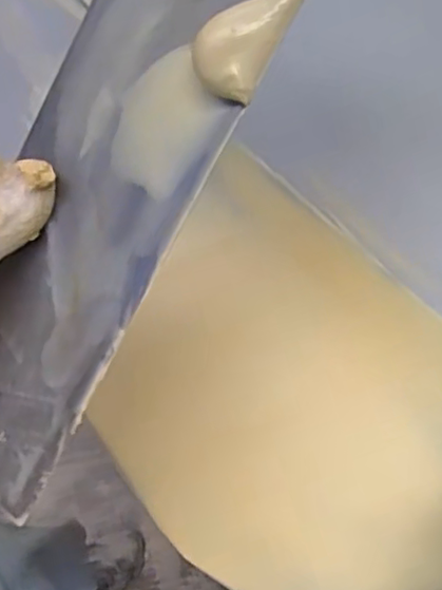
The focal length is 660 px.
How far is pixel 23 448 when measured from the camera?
0.960 ft

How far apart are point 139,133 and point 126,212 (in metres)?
0.033

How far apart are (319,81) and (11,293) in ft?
0.918

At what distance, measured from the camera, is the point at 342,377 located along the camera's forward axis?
411 mm

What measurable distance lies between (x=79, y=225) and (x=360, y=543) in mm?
250

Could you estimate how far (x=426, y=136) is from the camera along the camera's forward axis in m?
0.495

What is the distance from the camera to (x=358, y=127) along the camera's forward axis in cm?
49.2

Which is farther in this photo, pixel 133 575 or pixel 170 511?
pixel 133 575

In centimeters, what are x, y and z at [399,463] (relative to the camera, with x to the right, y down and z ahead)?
(11.1, 10.5, 39.3)

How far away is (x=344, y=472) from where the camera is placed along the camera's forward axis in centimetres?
40.3

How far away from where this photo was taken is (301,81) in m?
0.473

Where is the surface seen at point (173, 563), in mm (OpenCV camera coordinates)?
(-88, 534, 1303)

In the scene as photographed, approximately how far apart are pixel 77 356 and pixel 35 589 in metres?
0.427

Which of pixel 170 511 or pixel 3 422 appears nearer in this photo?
pixel 3 422

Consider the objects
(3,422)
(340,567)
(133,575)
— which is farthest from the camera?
(133,575)

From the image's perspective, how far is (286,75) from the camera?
1.535 ft

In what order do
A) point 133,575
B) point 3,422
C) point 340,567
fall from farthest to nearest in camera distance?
point 133,575 > point 340,567 > point 3,422

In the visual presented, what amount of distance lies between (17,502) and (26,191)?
133 millimetres

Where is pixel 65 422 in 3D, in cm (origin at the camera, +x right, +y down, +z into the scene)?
(-6.3, 5.4, 28.2)

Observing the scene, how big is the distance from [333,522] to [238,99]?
0.881 ft

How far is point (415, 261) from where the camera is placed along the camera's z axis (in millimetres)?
550

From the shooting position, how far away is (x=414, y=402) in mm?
396

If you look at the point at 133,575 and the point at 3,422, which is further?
the point at 133,575
